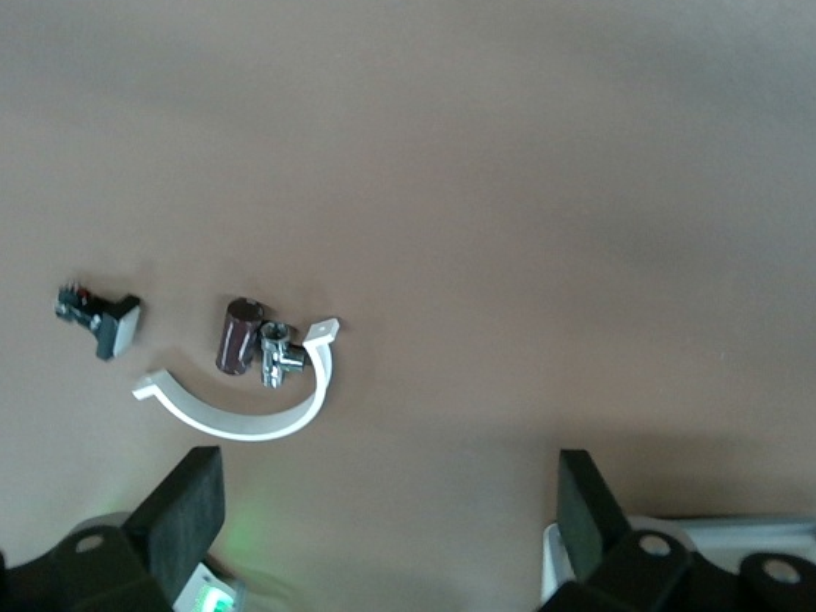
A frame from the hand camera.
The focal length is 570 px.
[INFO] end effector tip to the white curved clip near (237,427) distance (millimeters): 403
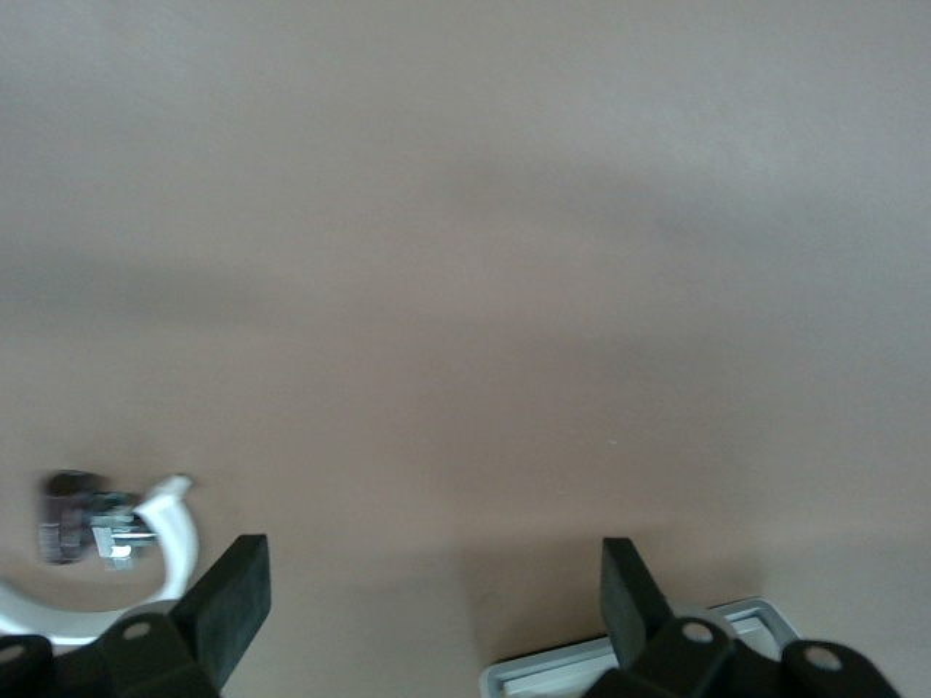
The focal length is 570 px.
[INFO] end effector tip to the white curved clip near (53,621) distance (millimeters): 438
